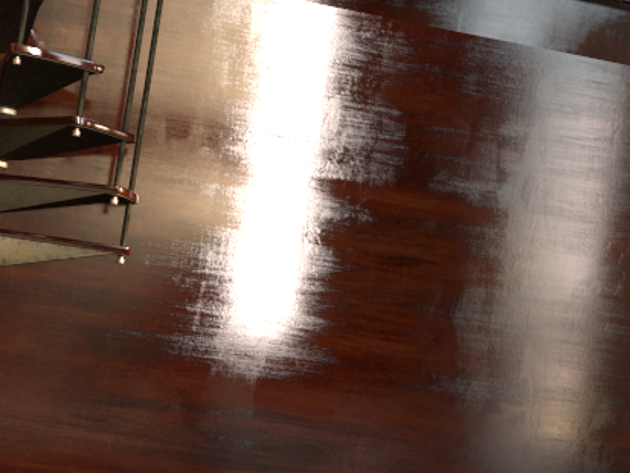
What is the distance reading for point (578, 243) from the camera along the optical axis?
15.3 ft

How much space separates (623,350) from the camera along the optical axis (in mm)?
4664

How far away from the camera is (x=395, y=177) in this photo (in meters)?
4.53

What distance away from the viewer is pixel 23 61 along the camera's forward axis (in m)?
3.94

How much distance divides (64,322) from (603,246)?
1844 millimetres

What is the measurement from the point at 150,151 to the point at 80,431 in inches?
35.8

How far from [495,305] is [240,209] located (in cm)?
93

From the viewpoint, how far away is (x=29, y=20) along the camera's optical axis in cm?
404

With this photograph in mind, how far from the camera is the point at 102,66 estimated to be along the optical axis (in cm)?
399

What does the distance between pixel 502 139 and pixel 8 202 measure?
165cm

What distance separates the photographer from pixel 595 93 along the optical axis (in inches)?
185

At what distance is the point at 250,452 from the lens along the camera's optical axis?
172 inches

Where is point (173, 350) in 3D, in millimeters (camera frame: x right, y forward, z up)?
(-452, 4341, -363)

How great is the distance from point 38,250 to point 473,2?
6.78 ft

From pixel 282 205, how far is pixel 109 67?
711mm

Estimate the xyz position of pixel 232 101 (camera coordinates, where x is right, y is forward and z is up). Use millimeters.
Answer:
(-268, 4423, 441)

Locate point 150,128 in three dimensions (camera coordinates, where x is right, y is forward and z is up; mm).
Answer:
(-528, 4361, 346)

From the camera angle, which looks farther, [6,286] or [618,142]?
[618,142]

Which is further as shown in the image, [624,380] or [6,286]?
[624,380]

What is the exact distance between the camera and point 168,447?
4.32 meters
